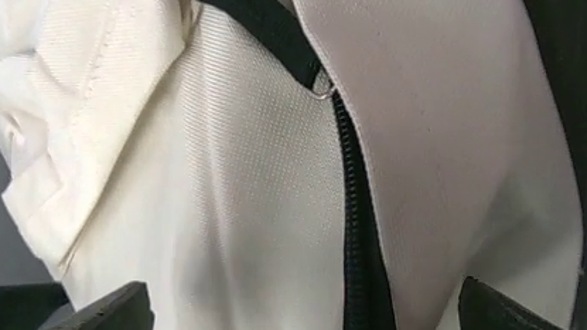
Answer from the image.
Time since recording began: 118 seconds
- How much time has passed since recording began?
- 118 seconds
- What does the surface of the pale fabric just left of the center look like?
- It has a fine woven texture of tiny, closely spaced ridges or dots.
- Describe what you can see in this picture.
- The view is a close-up of pale cream and off-white fabric lying in folds, with a black zipper running down through it. A black strap or pull tab sits at the top of the zipper. Dark gripper tips poke in at the bottom corners.
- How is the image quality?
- Slightly soft, with fairly even lighting
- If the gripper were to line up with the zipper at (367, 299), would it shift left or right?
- right
